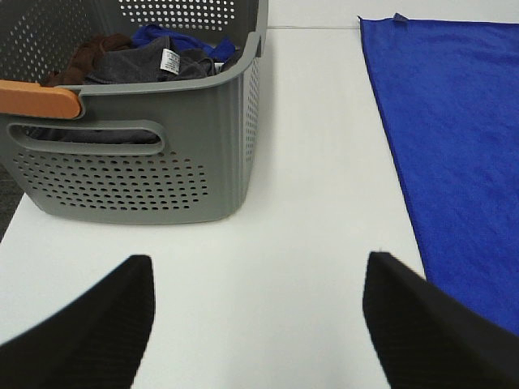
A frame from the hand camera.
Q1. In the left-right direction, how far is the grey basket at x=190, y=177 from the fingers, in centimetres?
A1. Left by 5.8 centimeters.

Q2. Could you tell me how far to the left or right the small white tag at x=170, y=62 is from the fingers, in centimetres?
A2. Left by 10.4 centimeters.

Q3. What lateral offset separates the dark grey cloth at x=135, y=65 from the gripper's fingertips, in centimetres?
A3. Left by 14.5 centimeters.

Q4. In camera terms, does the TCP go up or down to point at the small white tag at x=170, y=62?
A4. Up.

